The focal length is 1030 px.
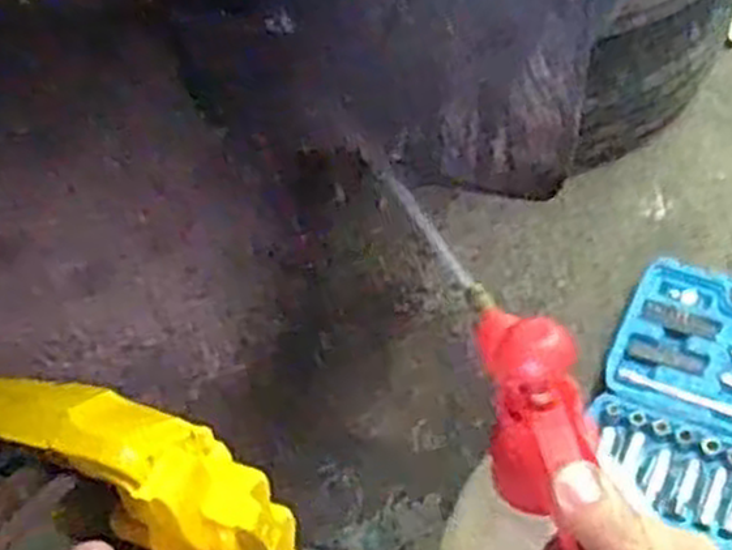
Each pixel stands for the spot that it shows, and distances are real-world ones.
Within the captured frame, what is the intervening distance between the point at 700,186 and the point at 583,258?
0.570 feet

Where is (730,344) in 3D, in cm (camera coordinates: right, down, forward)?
(38.9, 7.4, 109.7)

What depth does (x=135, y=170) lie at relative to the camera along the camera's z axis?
129.8 cm

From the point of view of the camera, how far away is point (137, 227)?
1281mm

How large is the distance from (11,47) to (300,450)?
2.033 feet

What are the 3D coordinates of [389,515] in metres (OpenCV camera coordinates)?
(0.024, 0.243, 1.034)

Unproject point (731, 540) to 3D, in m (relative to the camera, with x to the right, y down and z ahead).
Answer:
(0.347, 0.251, 0.967)

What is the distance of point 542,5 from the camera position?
0.604 meters

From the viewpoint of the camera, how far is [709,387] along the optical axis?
1.072 m

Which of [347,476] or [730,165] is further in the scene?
[730,165]

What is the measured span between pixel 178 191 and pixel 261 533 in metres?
0.821

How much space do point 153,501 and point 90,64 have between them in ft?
3.110

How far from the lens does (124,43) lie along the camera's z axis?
1.288 meters

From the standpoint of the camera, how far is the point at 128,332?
1.229m

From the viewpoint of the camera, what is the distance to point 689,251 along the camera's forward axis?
1222mm

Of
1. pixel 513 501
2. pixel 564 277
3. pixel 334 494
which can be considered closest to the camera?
pixel 513 501

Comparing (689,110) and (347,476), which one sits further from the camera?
(689,110)

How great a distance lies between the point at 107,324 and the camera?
1.239 m

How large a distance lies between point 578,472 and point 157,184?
98.1 centimetres

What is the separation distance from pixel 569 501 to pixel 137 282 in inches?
37.32

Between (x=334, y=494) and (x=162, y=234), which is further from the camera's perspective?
(x=162, y=234)

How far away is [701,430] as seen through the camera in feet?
3.375

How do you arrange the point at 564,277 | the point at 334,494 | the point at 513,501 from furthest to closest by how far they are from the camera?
the point at 564,277 > the point at 334,494 > the point at 513,501
